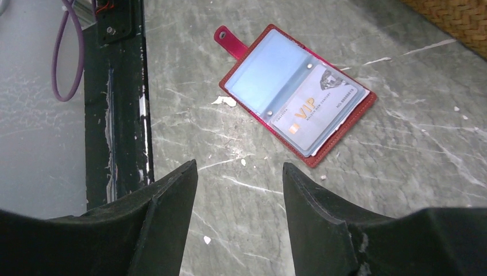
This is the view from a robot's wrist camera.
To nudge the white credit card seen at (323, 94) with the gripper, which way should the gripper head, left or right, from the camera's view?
right
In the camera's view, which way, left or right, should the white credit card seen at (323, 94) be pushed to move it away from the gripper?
right
